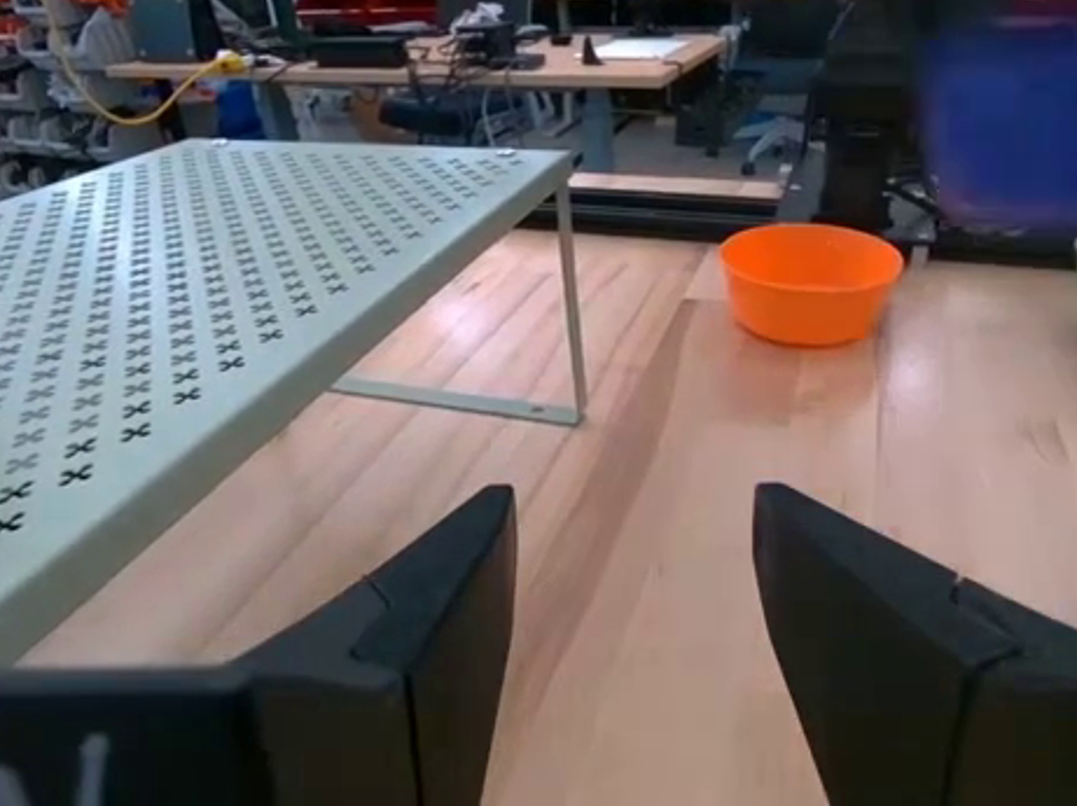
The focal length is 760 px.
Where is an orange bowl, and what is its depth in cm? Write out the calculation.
Location: (823, 293)
Endpoints: (727, 285), (891, 285)
Apparent span = 891 - 727 = 164 px
Real span: about 10.1 cm
Depth = focal length * real span / apparent span = 760 * 10.1 / 164 = 46.8 cm
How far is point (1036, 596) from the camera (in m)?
0.31
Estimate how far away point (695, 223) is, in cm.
67.5
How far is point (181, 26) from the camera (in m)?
2.54
